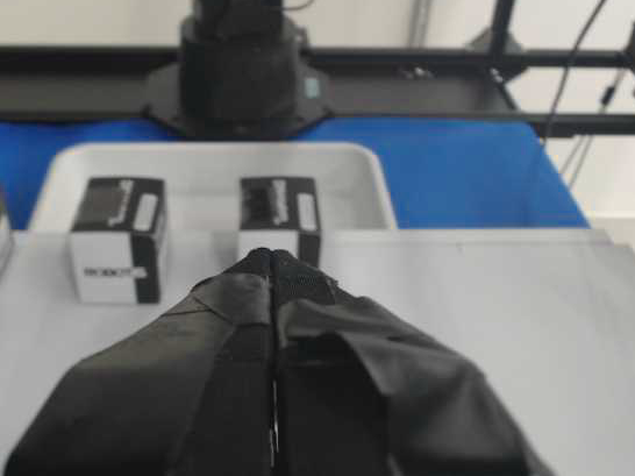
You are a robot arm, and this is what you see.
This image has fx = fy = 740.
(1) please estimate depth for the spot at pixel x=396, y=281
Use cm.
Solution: 48.0cm.
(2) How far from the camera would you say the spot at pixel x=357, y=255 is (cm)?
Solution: 49.9cm.
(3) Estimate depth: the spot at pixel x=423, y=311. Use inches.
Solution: 18.0in.
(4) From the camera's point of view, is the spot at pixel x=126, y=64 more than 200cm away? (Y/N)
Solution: N.
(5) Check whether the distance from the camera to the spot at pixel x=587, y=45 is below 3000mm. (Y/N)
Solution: Y.
